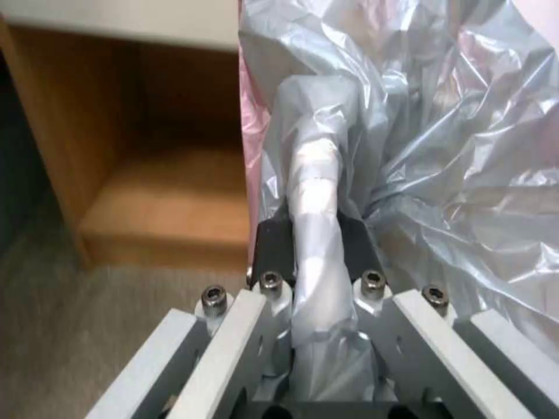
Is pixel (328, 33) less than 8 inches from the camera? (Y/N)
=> Y
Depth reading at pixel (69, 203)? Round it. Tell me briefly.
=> In camera coordinates, pixel (69, 203) has a depth of 15 inches.
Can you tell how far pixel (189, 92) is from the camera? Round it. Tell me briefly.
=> From the lens, pixel (189, 92) is about 24 inches away.
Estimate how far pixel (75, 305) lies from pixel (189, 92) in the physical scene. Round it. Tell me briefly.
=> The distance of pixel (189, 92) from pixel (75, 305) is about 14 inches.
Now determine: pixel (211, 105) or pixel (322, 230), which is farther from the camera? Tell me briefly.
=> When pixel (211, 105) and pixel (322, 230) are compared by camera distance, the farther is pixel (211, 105).
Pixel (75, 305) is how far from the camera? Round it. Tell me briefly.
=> The estimated depth of pixel (75, 305) from the camera is 16 inches.
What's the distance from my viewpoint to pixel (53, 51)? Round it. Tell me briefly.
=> Pixel (53, 51) has a depth from the camera of 13 inches.
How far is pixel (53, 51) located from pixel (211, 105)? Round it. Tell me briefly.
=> As the crow flies, pixel (53, 51) to pixel (211, 105) is 12 inches.
